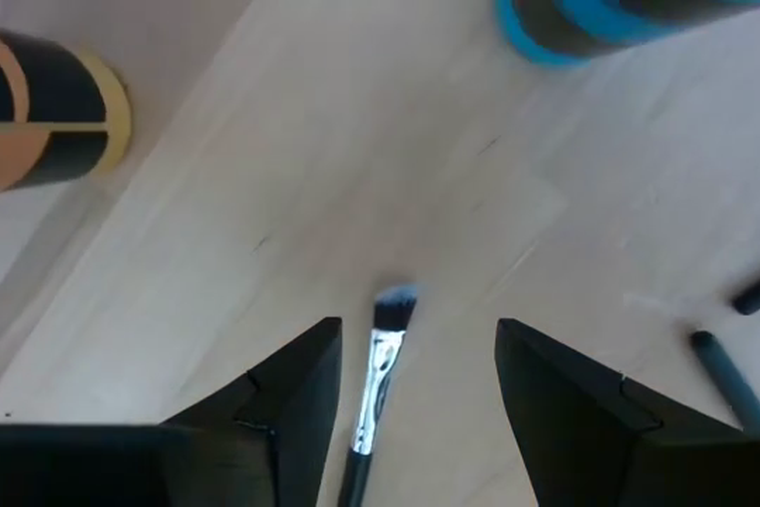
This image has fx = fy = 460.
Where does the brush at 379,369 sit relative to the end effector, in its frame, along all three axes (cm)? Left 0.9 centimetres / down 2.1 centimetres / forward 1.8 centimetres
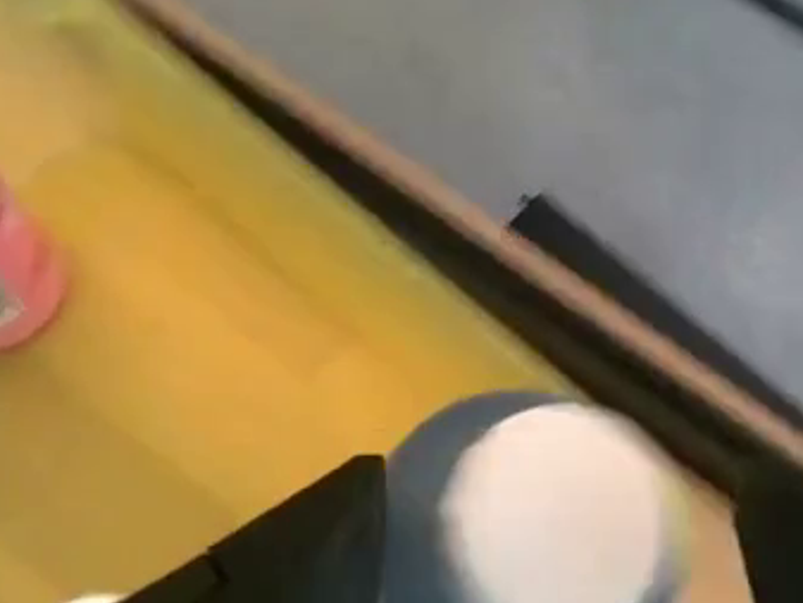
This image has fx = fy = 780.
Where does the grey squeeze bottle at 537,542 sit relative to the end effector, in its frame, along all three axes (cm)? Left 0.5 centimetres / down 0.1 centimetres / back 1.2 centimetres
